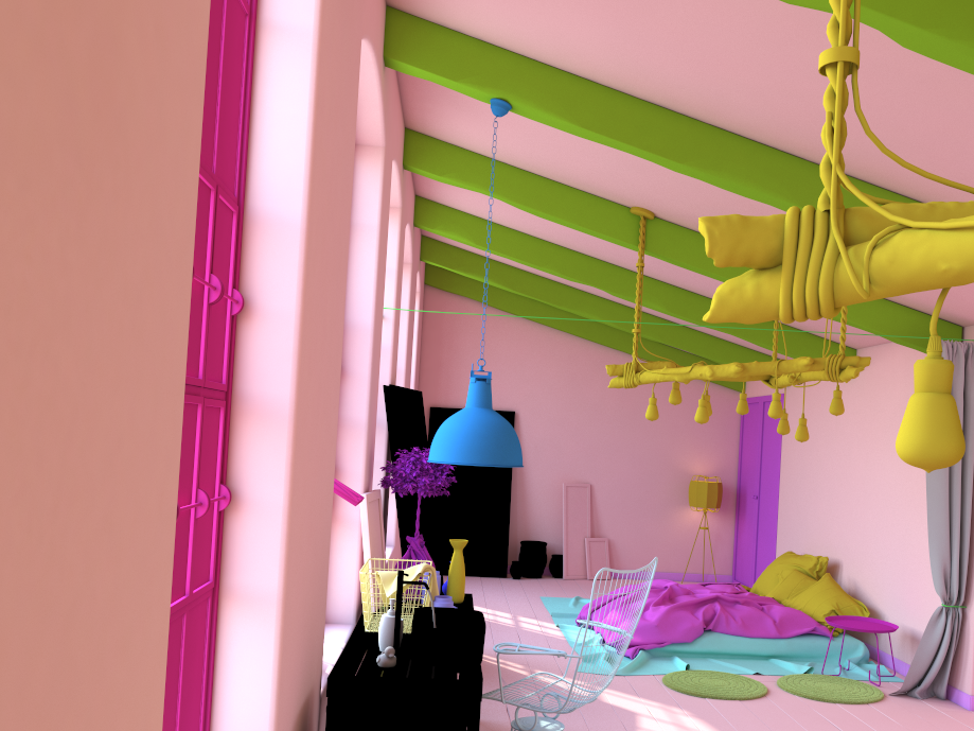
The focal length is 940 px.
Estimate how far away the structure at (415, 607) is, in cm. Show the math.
Endpoints: (402, 570), (396, 654)
Physical span ≈ 39.4 cm
Apparent span = √((402 - 396)² + (654 - 570)²) = 84 px
Depth = focal length · physical span / apparent span = 940 · 39.4 / 84 = 440.9 cm
